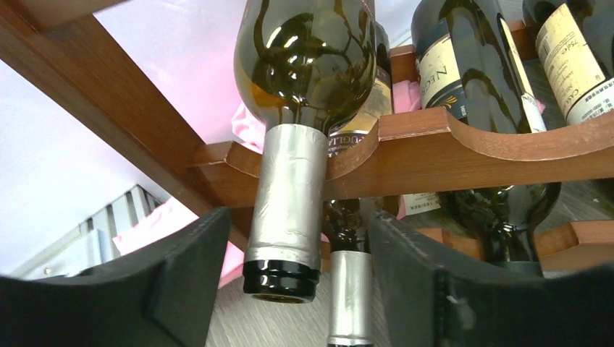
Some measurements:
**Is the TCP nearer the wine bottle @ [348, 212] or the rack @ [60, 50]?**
The wine bottle.

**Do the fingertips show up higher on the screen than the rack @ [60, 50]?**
No.

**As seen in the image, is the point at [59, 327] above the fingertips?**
No.

